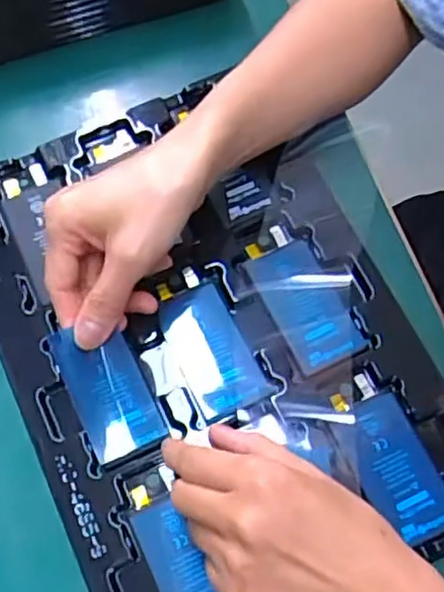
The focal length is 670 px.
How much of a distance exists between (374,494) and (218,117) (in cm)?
22.5

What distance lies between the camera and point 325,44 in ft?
1.351

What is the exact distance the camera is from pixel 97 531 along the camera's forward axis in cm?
35.6

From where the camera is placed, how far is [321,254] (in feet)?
1.372

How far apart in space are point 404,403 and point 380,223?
113 millimetres

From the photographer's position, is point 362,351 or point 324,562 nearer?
point 324,562

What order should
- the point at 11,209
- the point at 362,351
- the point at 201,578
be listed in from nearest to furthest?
1. the point at 201,578
2. the point at 362,351
3. the point at 11,209

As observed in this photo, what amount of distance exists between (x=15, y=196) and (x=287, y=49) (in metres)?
0.196

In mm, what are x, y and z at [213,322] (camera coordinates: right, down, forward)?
(-5, 16, 408)

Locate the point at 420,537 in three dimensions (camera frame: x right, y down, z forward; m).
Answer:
(0.107, 0.131, 0.357)

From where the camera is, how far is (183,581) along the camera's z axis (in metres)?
0.353

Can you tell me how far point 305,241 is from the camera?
1.388 feet

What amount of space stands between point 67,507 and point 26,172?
0.220 metres

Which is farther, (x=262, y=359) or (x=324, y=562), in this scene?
(x=262, y=359)

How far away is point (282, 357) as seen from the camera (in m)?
0.395

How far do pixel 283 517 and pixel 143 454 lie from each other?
0.338ft

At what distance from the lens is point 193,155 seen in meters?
0.363

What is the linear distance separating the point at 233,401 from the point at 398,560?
0.414 feet

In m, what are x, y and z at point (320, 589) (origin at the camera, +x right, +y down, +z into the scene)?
(0.045, 0.134, 0.298)

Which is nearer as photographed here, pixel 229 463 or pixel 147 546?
pixel 229 463

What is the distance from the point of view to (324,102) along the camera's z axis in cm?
42.5

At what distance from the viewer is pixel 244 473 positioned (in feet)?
1.000

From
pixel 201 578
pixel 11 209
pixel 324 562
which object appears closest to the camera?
pixel 324 562
